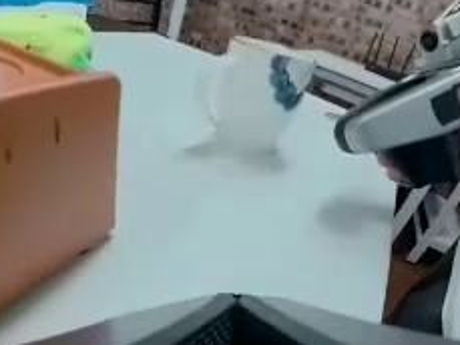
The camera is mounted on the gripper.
Edge to edge, how wide is the cup @ 254,93 (millimetres)?

76 mm.

please estimate depth for the cup @ 254,93
Measure in millimetres.

240 mm.

